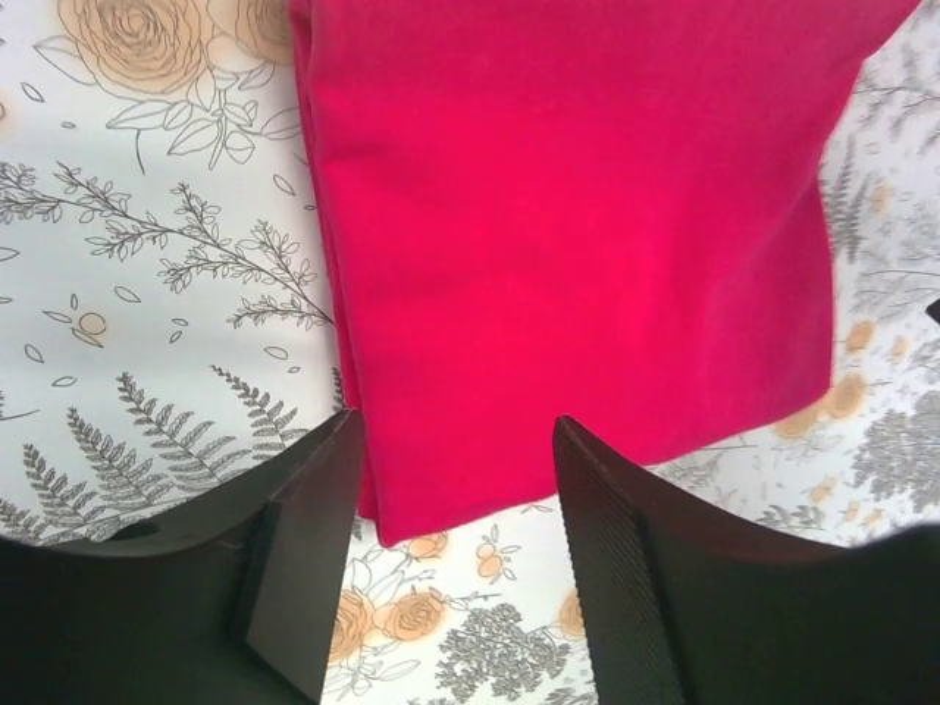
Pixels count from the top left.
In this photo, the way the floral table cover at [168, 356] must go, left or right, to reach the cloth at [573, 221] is right.
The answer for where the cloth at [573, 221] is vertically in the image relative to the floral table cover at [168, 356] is up.
